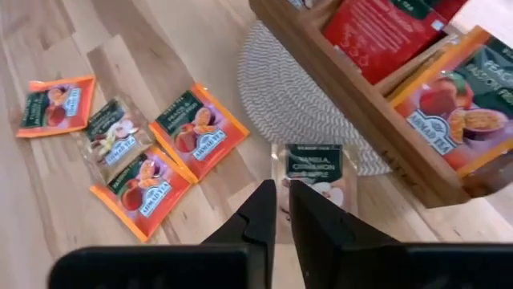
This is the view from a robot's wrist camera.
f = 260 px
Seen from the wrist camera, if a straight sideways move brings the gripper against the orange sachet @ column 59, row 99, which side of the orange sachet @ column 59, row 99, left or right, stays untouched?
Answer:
left
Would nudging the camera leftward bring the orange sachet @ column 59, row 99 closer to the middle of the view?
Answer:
yes
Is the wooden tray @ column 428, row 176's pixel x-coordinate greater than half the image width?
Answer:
yes
